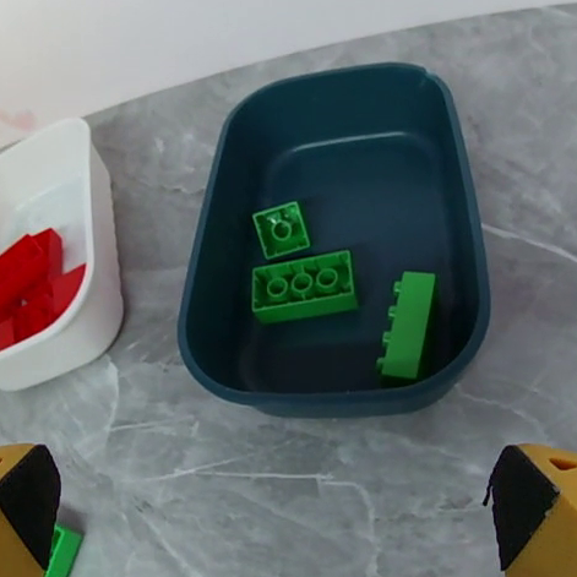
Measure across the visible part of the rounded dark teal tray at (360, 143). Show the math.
True span: about 16.2 cm
Edges: (191, 256), (481, 230)
Apparent span = sqrt((481 - 191)^2 + (256 - 230)^2) = 291 px
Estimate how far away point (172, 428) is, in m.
0.31
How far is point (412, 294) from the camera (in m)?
0.28
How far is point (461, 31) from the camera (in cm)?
46.5
